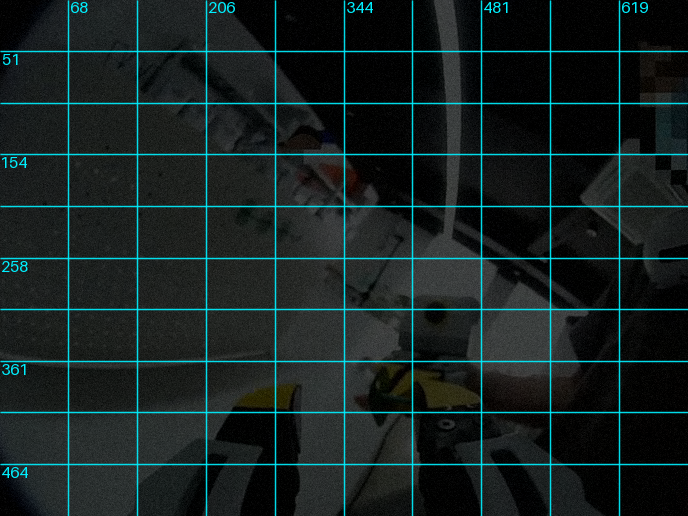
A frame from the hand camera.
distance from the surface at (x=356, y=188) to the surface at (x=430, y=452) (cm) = 507
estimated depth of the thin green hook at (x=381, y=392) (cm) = 12
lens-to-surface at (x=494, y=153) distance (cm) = 243
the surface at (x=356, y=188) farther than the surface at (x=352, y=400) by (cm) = 427
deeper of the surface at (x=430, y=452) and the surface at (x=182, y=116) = surface at (x=182, y=116)
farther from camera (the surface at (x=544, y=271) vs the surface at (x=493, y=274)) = surface at (x=493, y=274)
